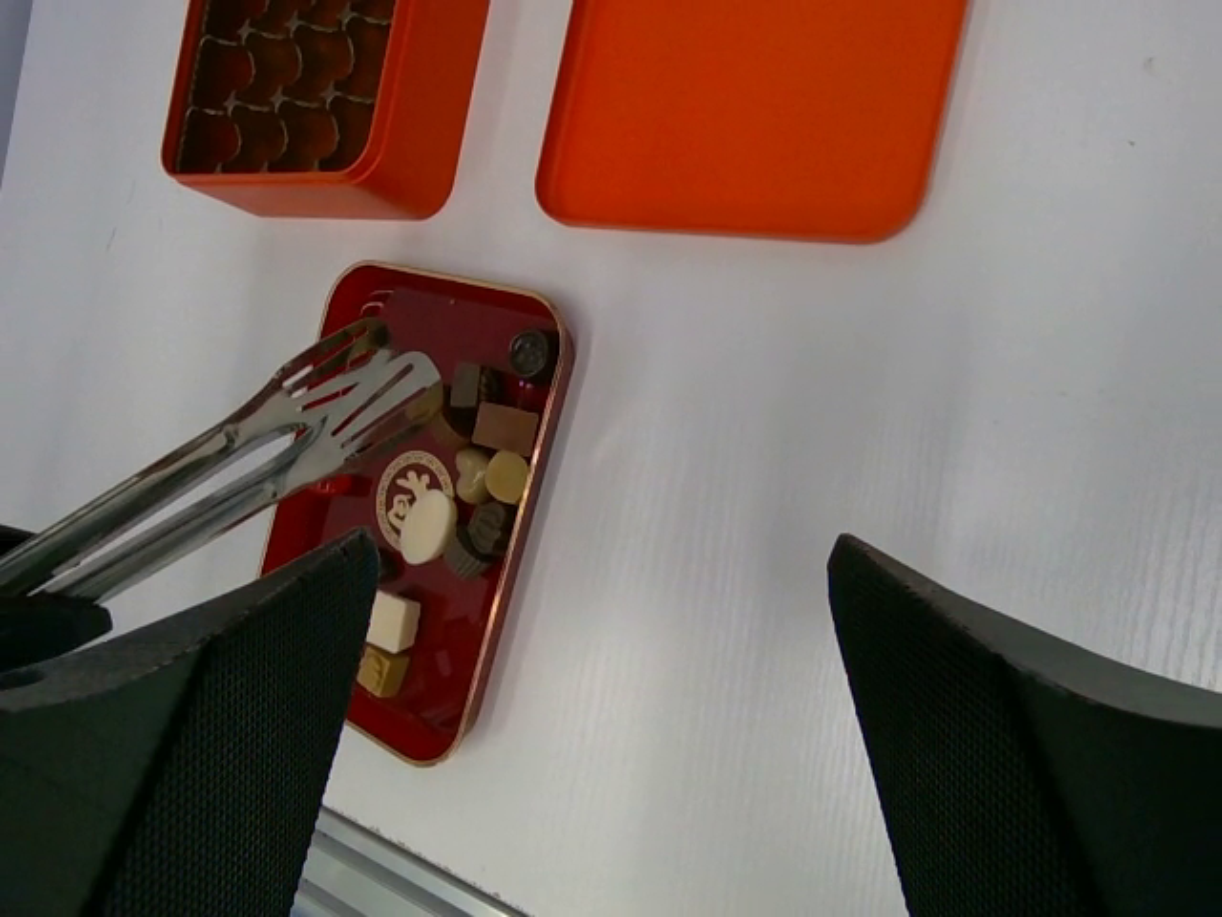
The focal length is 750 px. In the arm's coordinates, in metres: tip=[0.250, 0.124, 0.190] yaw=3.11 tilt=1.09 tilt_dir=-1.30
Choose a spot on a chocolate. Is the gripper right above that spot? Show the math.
Chocolate: pixel (503, 428)
Where the gripper would land: (816, 555)
Offset right in the image ≈ -0.142 m
Offset up in the image ≈ 0.059 m
Image right, in the arm's axes = (cos(yaw), sin(yaw)) = (cos(3.11), sin(3.11)) = (-1.000, 0.032)
Image up, in the arm's axes = (-sin(yaw), cos(yaw)) = (-0.032, -1.000)
Move = offset right × image right + offset up × image up = -0.142 × (-1.000, 0.032) + 0.059 × (-0.032, -1.000) = (0.140, -0.064) m
New position = tip + move = (0.250, 0.124) + (0.140, -0.064) = (0.390, 0.060) m
Distance to move = √(0.140² + (-0.064)²) = 0.154 m
Lined up (within 0.02 m)? 0.154 ≥ 0.02, so no
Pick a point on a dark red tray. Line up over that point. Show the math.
Dark red tray: pixel (455, 319)
Where the gripper would land: (816, 555)
Offset right in the image ≈ -0.186 m
Offset up in the image ≈ 0.123 m
Image right, in the arm's axes = (cos(yaw), sin(yaw)) = (cos(3.11), sin(3.11)) = (-1.000, 0.032)
Image up, in the arm's axes = (-sin(yaw), cos(yaw)) = (-0.032, -1.000)
Move = offset right × image right + offset up × image up = -0.186 × (-1.000, 0.032) + 0.123 × (-0.032, -1.000) = (0.182, -0.129) m
New position = tip + move = (0.250, 0.124) + (0.182, -0.129) = (0.432, -0.005) m
Distance to move = √(0.182² + (-0.129)²) = 0.223 m
Lined up already (within 0.02 m)? 0.223 ≥ 0.02, so no
